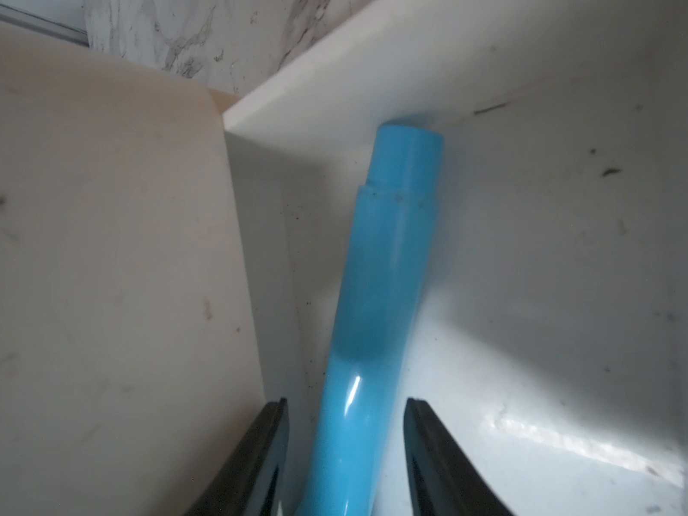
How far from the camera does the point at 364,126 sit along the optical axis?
0.111 metres

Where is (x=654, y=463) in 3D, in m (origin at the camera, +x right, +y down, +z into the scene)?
(0.101, 0.063, 0.097)

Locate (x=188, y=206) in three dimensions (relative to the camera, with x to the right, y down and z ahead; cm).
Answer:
(-4.5, -1.4, 8.1)

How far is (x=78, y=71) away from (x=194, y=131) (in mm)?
26

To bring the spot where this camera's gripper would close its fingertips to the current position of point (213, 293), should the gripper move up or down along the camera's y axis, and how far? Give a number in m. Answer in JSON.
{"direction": "up", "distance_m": 0.040}

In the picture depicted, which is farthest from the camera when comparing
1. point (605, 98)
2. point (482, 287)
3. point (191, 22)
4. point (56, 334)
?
point (191, 22)

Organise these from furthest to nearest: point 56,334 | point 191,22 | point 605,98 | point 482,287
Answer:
point 191,22 > point 482,287 > point 605,98 > point 56,334

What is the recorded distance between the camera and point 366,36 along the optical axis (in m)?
0.061

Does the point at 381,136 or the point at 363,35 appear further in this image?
the point at 381,136

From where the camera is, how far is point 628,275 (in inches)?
3.72

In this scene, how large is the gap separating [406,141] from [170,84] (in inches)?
2.96

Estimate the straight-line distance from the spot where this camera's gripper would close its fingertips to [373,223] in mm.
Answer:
64

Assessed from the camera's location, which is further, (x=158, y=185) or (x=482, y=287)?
(x=482, y=287)

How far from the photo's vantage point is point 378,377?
0.119 m

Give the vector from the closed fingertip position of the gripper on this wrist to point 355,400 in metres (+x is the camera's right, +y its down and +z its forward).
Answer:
(0.006, 0.005, 0.026)

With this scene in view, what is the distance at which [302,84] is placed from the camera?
0.075m

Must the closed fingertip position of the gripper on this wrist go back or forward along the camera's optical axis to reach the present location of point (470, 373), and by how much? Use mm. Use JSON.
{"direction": "forward", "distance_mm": 35}

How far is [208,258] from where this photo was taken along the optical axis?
0.280 ft

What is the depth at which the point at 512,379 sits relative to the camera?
120 millimetres

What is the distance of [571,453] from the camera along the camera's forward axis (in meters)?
0.111

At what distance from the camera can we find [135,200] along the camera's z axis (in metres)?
0.072

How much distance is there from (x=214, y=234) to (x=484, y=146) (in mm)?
104

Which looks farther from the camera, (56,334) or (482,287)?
(482,287)

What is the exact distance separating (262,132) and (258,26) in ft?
0.438

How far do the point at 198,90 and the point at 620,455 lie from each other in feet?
0.591

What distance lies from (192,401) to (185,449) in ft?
0.037

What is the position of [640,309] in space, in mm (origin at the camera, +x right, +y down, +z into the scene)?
(94, 15, 94)
